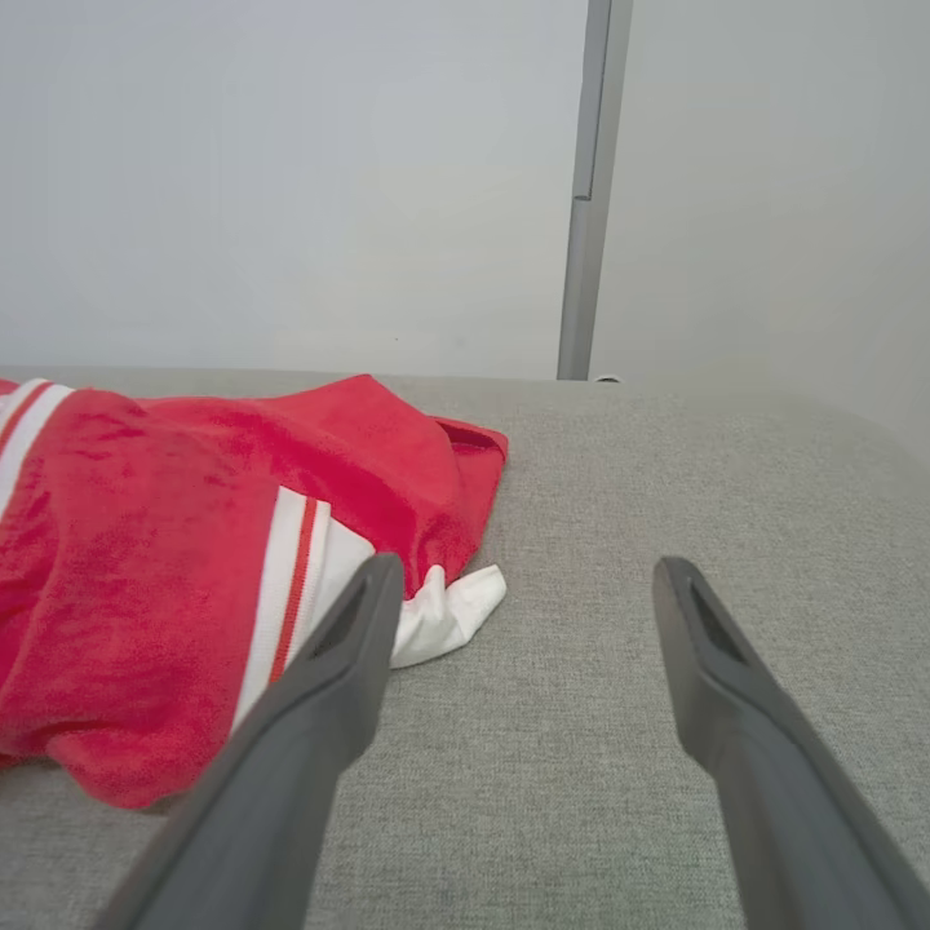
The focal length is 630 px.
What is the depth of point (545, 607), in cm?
24.6
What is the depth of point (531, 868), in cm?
17.2
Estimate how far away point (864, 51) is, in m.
0.53
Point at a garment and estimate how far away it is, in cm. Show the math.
Location: (123, 541)
Edges: (101, 390), (101, 798)
Span in pixels = 798 - 390 = 408 px
True span ~ 10.7 cm
Distance from the camera = focal length * true span / span in pixels = 630 * 10.7 / 408 = 16.5 cm
